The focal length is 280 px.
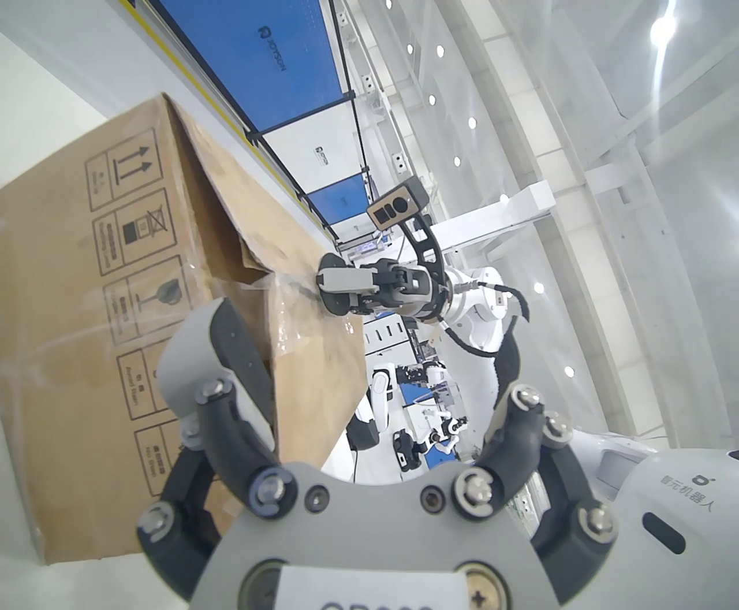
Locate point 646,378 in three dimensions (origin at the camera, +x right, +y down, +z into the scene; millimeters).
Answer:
(4631, 1247, 4402)

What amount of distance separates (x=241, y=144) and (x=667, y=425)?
288.40 inches

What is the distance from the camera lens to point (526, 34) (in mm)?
4316

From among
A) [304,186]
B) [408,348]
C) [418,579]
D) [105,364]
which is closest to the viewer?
[418,579]

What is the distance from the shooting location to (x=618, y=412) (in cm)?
470.2

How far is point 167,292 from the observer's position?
122 mm

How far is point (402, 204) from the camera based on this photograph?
0.300 m

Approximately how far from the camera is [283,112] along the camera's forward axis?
2394 mm

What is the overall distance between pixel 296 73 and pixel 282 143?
0.729 meters

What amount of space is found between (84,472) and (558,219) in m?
5.896

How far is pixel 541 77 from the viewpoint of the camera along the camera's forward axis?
450.1 centimetres

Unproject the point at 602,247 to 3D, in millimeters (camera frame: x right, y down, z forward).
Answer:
(3885, -992, 4537)

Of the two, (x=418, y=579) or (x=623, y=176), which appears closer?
(x=418, y=579)

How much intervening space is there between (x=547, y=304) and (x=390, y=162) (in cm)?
433.7

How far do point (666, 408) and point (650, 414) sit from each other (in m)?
0.272

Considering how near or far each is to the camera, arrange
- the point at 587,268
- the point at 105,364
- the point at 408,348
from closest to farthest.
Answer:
the point at 105,364, the point at 408,348, the point at 587,268

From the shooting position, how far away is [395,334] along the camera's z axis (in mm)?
2923

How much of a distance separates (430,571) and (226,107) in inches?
118.71

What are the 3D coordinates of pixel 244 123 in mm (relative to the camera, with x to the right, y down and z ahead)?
(-1174, -1640, 2407)

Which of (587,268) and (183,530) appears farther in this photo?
(587,268)

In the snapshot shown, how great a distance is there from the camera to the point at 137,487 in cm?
10.9

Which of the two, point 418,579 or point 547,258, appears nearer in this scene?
point 418,579

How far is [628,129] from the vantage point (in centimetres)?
351.2
